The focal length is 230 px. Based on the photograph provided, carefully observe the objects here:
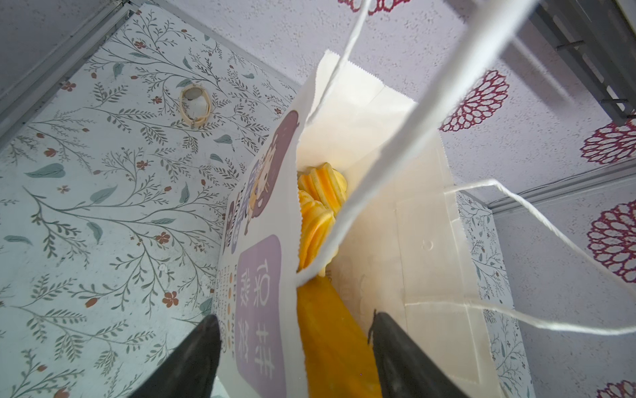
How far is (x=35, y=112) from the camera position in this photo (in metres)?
0.266

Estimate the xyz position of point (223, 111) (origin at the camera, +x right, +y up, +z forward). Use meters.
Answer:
(-0.179, 0.153, 0.409)

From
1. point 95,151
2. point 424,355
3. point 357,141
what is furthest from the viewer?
point 95,151

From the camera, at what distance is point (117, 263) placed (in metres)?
0.259

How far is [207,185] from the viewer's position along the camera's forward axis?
1.145 feet

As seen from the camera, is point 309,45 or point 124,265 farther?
point 309,45

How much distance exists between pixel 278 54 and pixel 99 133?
38.3 cm

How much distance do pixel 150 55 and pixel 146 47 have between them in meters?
0.017

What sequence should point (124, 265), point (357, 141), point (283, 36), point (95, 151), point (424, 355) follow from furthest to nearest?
1. point (283, 36)
2. point (95, 151)
3. point (124, 265)
4. point (357, 141)
5. point (424, 355)

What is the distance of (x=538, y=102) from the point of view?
1.813ft

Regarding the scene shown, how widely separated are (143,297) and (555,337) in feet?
3.157

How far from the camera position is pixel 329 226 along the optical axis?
0.681ft

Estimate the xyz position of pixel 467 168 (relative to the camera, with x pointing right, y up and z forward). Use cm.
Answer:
(47.3, 9.1, 76.1)

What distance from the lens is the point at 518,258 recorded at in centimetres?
77.0

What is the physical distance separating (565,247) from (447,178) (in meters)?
0.821

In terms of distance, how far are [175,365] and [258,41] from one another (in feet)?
1.901

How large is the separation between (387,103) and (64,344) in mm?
392

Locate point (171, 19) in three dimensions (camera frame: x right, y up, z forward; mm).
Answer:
(-287, 327, 414)

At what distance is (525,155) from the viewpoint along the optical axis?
2.246ft

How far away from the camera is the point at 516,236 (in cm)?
79.8

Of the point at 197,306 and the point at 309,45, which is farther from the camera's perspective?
the point at 309,45

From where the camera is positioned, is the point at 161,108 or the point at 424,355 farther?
the point at 161,108

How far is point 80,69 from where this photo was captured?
0.303 m
